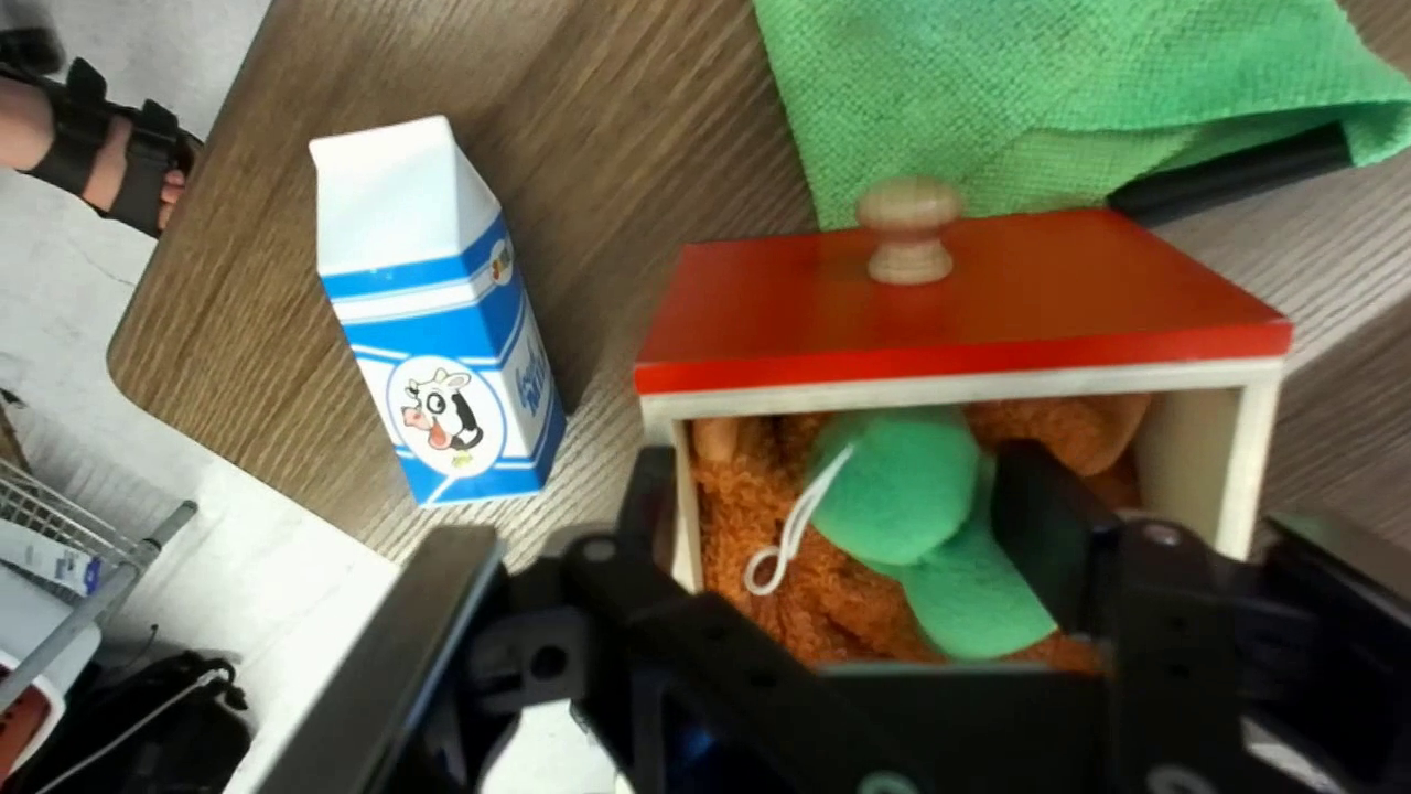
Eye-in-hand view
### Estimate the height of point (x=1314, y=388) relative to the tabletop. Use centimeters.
0.0

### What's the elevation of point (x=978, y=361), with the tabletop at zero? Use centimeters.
8.9

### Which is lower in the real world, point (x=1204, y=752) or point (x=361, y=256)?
point (x=361, y=256)

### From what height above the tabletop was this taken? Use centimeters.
22.3

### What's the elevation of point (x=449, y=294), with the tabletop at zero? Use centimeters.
4.1

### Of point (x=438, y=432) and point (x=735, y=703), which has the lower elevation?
point (x=438, y=432)

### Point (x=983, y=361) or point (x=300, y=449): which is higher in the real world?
point (x=983, y=361)

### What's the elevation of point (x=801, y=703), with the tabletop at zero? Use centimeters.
16.9

